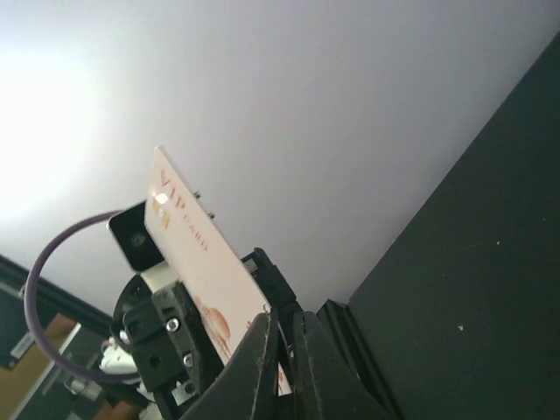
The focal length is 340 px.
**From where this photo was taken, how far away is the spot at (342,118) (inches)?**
about 25.1 in

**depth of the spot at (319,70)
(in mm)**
about 617 mm

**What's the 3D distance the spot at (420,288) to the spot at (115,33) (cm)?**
about 64.2 cm

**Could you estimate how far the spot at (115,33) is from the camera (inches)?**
about 22.9 in

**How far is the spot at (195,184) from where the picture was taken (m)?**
about 0.653 m

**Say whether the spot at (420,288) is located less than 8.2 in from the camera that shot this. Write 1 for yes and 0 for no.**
0

